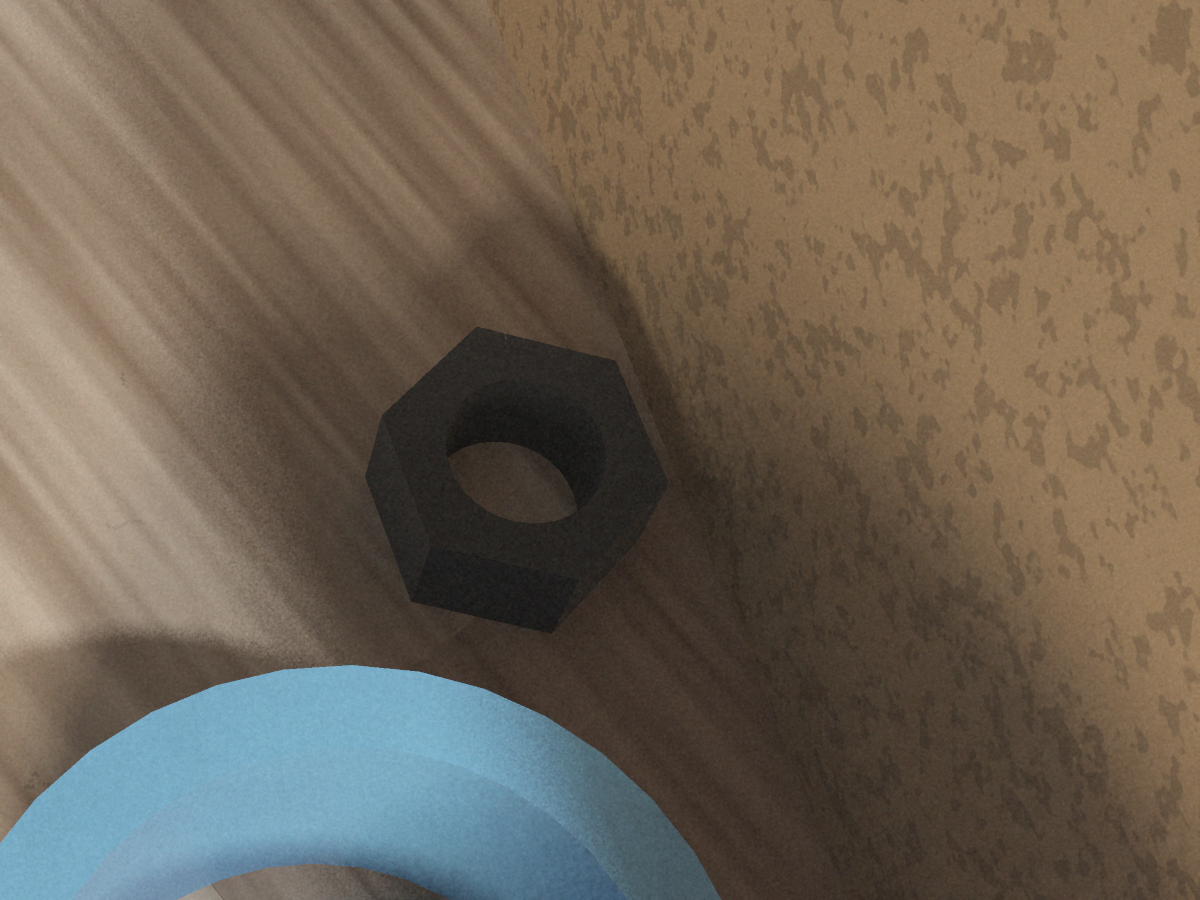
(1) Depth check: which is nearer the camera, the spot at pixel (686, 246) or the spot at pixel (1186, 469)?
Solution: The spot at pixel (1186, 469).
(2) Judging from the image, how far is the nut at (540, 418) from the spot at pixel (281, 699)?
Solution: 3.4 in.
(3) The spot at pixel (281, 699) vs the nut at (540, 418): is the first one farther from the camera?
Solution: No.
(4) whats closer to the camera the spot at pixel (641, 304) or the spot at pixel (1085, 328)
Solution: The spot at pixel (1085, 328).
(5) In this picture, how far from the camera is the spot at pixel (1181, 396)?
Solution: 8.5 in.
